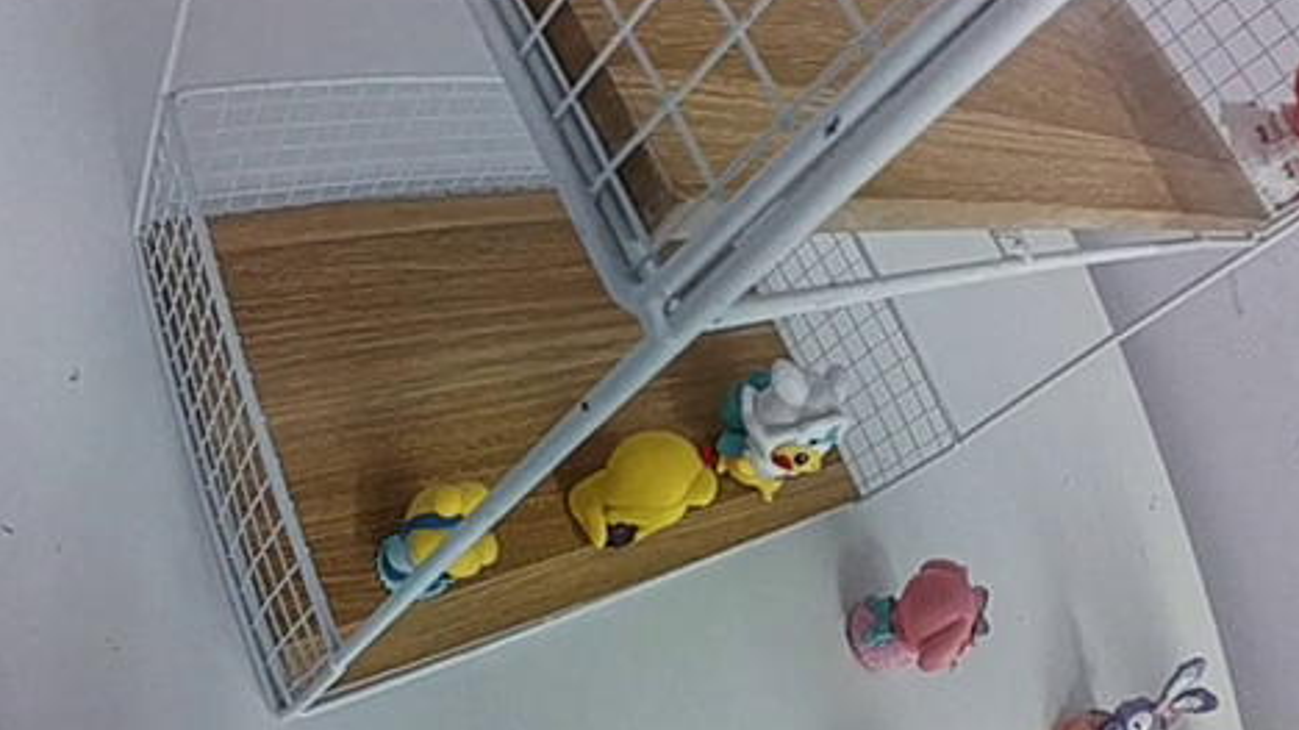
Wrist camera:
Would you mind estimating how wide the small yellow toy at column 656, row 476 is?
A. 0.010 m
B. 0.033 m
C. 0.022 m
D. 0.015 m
B.
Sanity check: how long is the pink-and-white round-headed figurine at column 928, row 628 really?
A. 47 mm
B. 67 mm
B.
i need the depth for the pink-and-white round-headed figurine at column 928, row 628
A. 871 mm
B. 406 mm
B.
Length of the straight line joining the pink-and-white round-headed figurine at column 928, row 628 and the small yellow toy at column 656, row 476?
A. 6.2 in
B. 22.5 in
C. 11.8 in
A.
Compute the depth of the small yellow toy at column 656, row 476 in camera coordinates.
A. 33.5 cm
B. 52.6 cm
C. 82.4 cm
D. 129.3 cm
A.
